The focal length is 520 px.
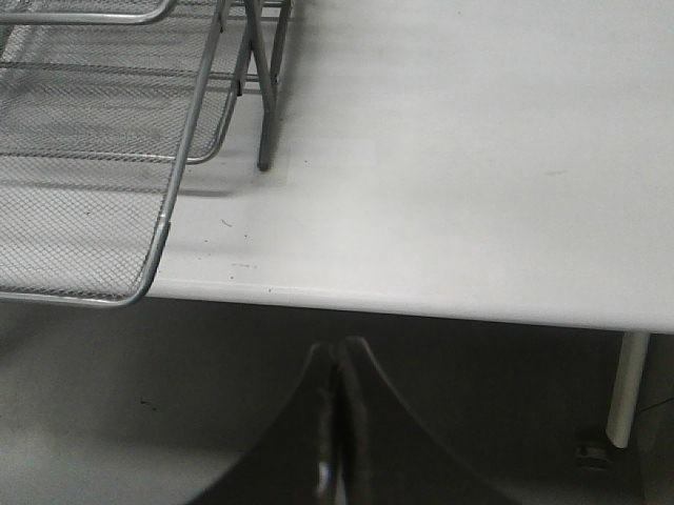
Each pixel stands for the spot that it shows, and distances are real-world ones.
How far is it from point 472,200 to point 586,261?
0.315 ft

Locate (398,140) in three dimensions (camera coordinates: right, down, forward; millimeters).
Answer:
(57, -88, 457)

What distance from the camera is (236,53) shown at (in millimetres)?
435

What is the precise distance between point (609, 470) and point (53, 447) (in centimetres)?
107.9

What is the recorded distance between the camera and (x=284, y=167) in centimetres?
44.9

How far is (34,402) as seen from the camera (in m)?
1.122

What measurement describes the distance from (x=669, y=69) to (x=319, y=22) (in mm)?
332

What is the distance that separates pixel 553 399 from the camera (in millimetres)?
1002

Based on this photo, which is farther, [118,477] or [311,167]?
[118,477]

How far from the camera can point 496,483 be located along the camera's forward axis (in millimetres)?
952

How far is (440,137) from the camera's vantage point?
0.455 m

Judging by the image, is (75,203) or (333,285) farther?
(75,203)

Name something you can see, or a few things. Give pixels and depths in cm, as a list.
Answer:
- table [474, 158]: 44.3 cm

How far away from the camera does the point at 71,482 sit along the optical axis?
1.041 metres

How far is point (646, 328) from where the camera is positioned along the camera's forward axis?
375 millimetres

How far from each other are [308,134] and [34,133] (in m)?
0.251

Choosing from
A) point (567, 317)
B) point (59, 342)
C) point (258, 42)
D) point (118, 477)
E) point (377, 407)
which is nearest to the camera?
point (377, 407)

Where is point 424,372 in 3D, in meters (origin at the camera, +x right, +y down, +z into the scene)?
(0.183, 0.266, 1.042)
